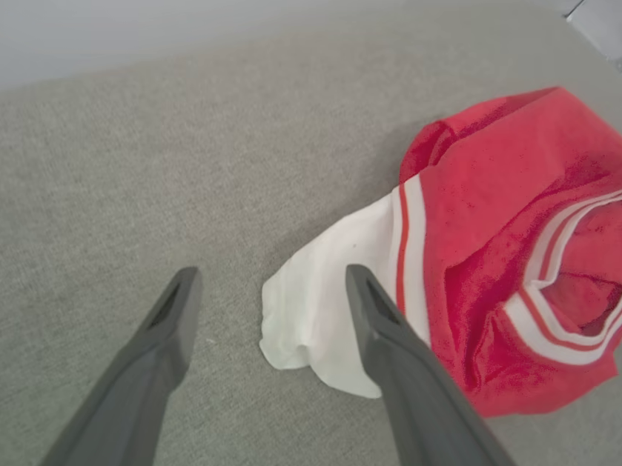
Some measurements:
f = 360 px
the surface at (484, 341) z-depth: 17 cm
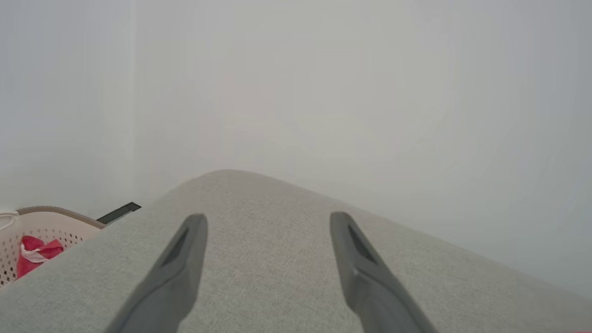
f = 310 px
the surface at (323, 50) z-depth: 56 cm
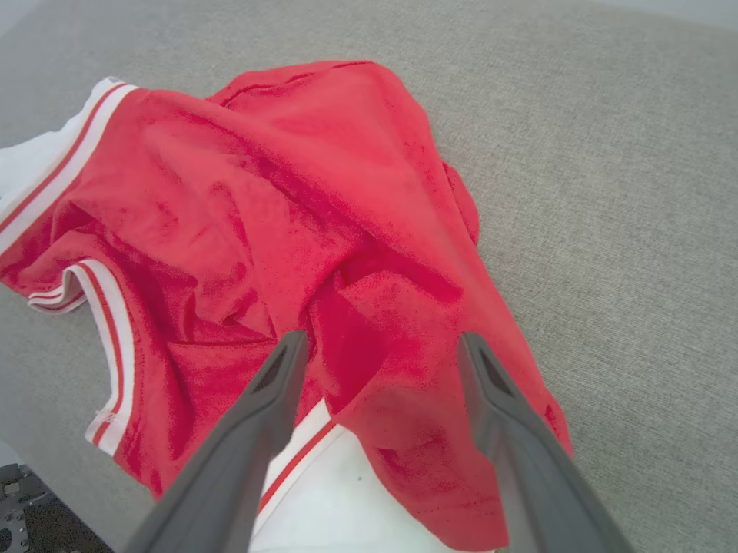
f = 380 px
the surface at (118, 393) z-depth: 20 cm
